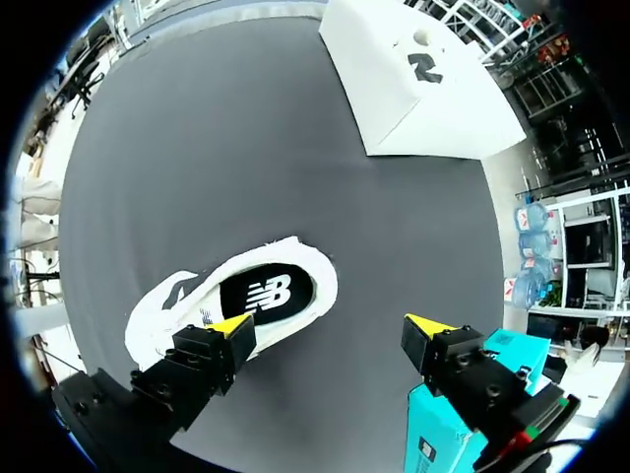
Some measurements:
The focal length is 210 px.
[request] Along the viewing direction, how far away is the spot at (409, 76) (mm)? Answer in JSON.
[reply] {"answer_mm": 146}
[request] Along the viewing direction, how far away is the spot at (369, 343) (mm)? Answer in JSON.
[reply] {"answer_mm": 262}
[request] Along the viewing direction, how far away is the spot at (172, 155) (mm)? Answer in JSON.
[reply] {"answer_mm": 216}
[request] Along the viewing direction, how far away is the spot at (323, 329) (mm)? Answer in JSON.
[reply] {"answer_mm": 249}
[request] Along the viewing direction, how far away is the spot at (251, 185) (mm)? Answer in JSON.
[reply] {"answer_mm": 241}
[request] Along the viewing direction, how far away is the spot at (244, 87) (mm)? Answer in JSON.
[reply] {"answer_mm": 246}
